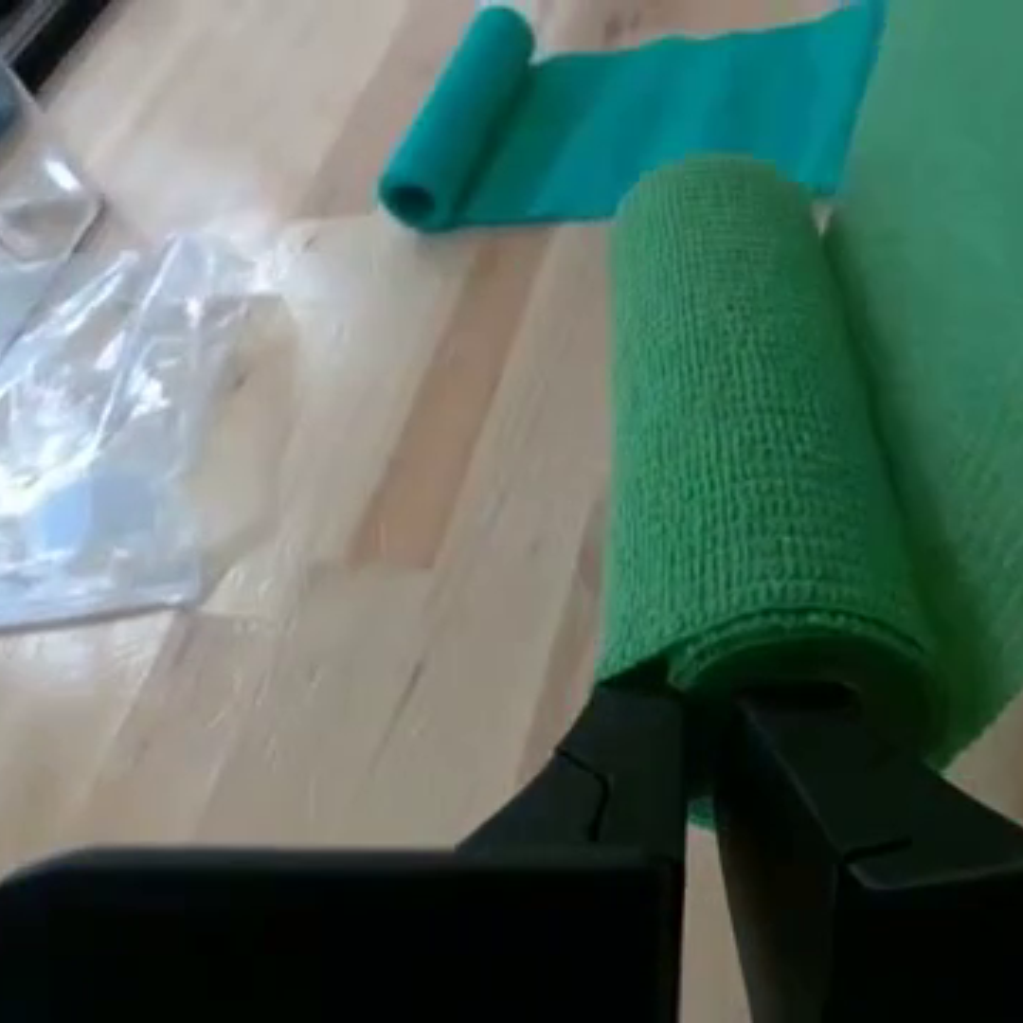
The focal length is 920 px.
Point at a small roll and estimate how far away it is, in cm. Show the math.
Pixel: (427, 180)
Edge pixels: (428, 101), (493, 135)
Size in the image = √((493 - 428)² + (135 - 101)²) = 73 px
Real size ≈ 2.8 cm
Distance = focal length × real size / size in the image = 920 × 2.8 / 73 = 35.3 cm
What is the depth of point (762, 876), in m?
0.077
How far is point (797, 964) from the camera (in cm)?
6.9
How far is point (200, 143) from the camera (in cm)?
46.3
